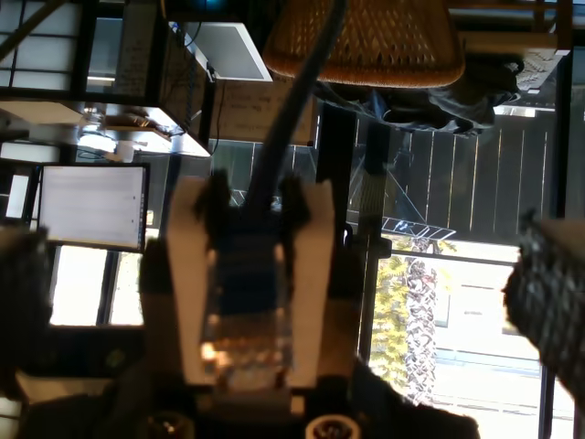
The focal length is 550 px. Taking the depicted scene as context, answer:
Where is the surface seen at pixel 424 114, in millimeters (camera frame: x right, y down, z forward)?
(468, -378, 1947)

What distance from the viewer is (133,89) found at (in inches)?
95.34

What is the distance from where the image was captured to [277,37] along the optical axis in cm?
141.5

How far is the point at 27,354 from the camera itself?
0.392 ft

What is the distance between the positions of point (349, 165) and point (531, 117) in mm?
1387

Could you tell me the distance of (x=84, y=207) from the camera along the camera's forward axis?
206.4cm

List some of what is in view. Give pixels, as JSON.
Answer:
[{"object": "plug", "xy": [247, 293]}]

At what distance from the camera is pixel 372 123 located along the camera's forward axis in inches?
109.80

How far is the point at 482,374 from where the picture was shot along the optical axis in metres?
3.167

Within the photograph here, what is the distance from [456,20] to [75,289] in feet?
7.245

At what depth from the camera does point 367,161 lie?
9.142 feet

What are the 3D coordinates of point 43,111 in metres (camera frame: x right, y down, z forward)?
(-0.787, -0.357, 1.790)

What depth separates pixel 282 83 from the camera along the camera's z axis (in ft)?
7.740

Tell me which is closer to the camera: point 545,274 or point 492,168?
point 545,274

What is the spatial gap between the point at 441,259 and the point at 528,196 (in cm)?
58.6

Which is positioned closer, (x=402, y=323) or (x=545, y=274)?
(x=545, y=274)

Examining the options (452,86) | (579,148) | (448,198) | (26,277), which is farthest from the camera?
(448,198)

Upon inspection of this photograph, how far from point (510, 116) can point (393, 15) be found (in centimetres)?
206.1
